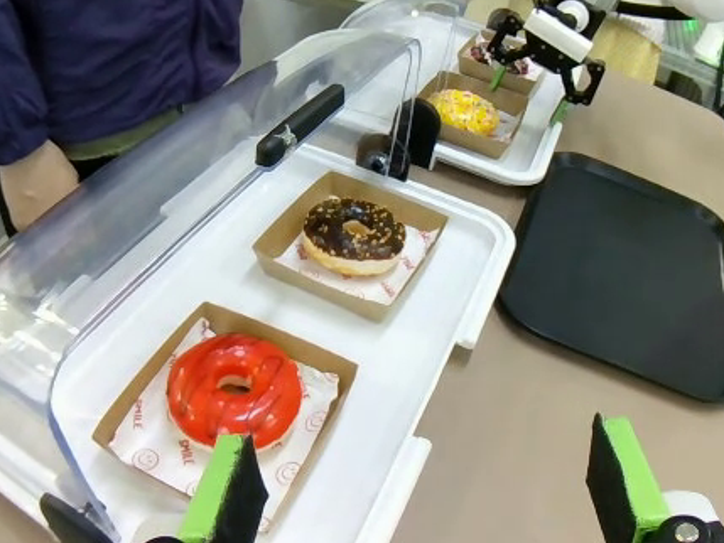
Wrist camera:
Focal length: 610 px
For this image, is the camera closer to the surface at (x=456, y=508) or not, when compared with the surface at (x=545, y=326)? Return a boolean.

true

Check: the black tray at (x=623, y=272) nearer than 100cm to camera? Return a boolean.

true

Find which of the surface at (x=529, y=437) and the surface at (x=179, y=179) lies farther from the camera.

the surface at (x=529, y=437)

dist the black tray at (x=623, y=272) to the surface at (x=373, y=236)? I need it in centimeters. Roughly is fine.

27cm

